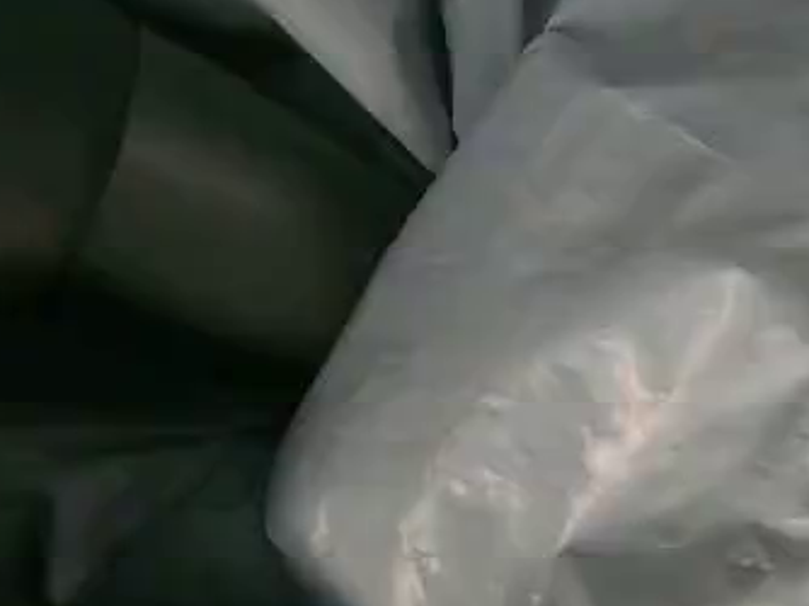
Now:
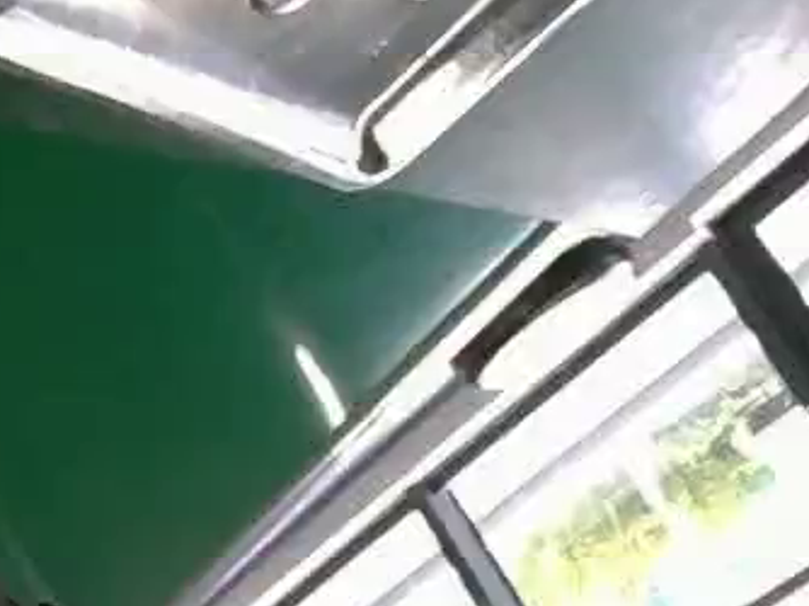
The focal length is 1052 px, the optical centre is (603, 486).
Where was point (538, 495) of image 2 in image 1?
out of view
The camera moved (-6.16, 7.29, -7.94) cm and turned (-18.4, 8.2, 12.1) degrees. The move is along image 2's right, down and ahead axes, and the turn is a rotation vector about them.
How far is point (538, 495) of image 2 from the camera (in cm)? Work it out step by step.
Same point in image 1: out of view, so can't triangulate
Depth by eye ≈ 429.1 cm
